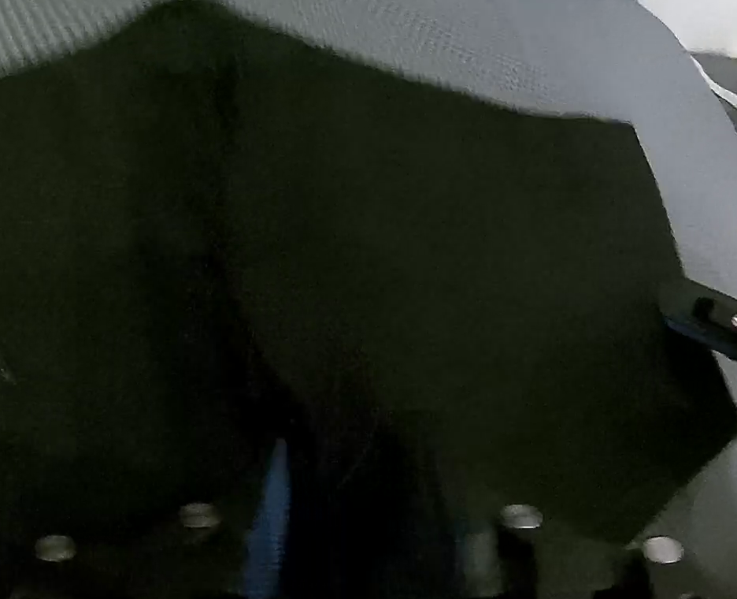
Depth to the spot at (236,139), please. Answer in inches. 6.5 in
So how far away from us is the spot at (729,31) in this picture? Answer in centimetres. 65.1 cm
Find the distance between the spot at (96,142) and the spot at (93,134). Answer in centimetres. 0.4 cm
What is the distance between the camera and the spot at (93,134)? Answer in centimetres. 14.1 cm
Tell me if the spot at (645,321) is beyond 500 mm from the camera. no
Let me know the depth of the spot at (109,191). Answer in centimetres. 13.8 cm
